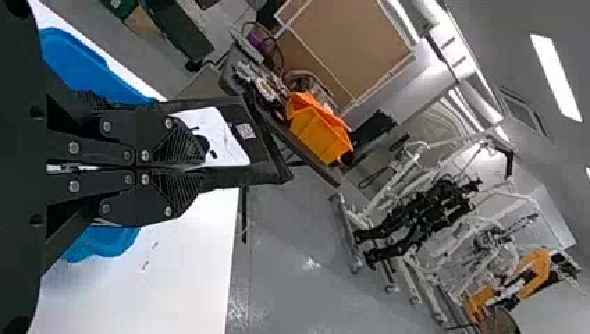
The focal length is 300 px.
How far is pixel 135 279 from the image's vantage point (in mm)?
384

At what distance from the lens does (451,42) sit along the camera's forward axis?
4170 mm

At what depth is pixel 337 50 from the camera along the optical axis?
3253mm

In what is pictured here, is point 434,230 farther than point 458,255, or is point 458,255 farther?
point 458,255

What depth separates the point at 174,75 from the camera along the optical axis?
9.162 ft

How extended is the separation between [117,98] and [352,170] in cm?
466.3

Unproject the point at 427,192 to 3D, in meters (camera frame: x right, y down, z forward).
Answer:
(1.191, 0.252, 2.801)

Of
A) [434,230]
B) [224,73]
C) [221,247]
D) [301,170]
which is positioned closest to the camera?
[221,247]

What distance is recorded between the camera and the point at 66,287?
322 mm

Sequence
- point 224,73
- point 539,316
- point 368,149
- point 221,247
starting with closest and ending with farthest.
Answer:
point 221,247 → point 224,73 → point 368,149 → point 539,316

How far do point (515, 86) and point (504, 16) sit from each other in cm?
125.9

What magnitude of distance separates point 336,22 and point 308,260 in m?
2.357

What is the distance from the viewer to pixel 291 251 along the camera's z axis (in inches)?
89.99

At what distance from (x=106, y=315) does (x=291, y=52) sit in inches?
125.12

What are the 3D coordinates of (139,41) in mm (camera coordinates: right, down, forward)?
(-1441, -1124, 2701)

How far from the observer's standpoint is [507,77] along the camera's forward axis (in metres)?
4.012

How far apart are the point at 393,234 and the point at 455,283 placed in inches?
67.51

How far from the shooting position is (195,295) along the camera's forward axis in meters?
0.436

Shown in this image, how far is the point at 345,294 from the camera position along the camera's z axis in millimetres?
2473

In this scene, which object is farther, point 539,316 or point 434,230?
point 539,316

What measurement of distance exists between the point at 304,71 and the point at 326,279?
80.30 inches

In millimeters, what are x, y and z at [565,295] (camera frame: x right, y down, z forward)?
(6284, 3080, 7102)

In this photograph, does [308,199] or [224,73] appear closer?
[224,73]
